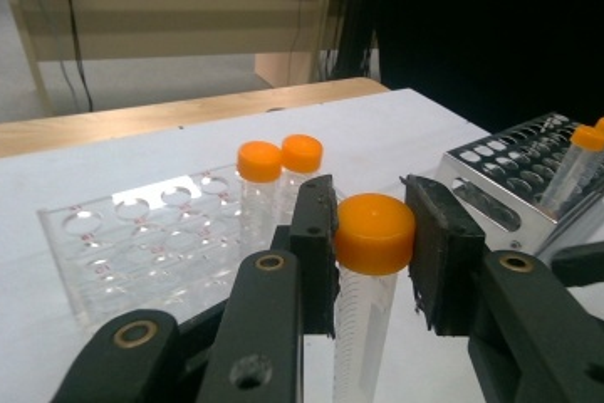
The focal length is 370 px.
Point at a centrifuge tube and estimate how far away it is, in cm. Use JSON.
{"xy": [583, 158], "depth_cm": 26.1}
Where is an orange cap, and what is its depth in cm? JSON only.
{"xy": [378, 224], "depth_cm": 9.7}
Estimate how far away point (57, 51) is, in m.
1.217
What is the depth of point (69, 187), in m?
0.300
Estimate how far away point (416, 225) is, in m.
0.098
